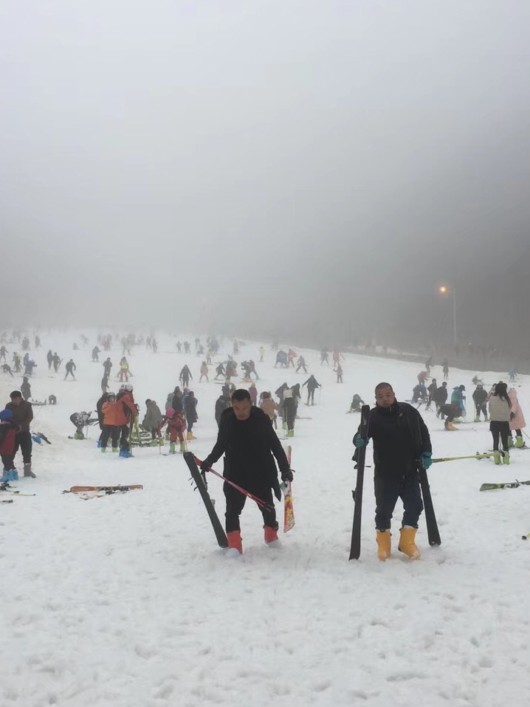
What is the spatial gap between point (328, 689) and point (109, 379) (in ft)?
132

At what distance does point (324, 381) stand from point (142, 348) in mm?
24495

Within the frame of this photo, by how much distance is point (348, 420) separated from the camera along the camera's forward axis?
2910 centimetres

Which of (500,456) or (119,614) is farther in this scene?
(500,456)

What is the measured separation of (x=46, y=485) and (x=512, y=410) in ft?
41.1

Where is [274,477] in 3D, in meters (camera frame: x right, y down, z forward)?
(0.12, 1.51, 7.43)

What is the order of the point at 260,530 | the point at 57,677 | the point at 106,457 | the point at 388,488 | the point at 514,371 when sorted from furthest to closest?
the point at 514,371 > the point at 106,457 > the point at 260,530 > the point at 388,488 > the point at 57,677

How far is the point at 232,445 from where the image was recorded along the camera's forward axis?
7.34 m

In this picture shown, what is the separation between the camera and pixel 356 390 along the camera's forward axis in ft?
131

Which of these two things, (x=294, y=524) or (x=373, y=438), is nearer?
(x=373, y=438)

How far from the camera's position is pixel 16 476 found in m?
13.3

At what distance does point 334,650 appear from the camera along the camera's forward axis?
15.4ft

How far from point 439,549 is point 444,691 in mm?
3261

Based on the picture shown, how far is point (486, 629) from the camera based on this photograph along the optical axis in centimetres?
494

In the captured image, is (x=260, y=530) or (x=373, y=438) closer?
(x=373, y=438)

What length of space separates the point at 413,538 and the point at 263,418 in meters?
2.20

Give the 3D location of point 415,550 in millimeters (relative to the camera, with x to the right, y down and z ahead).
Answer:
(1704, 2214, 6829)

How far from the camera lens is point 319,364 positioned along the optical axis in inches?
2075

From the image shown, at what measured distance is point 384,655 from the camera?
180 inches

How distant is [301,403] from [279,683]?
32285 mm

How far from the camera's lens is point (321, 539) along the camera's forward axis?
8069 millimetres

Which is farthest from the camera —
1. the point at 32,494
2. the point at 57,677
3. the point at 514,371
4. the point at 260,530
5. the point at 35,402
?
the point at 514,371

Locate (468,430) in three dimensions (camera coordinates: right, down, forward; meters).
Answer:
(8.17, 3.10, 24.11)
